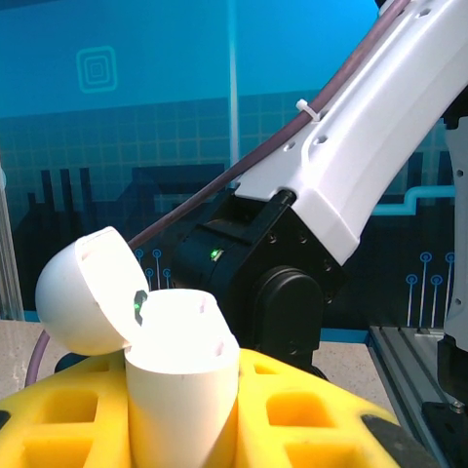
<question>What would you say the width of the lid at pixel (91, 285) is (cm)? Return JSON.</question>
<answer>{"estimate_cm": 2.4}</answer>
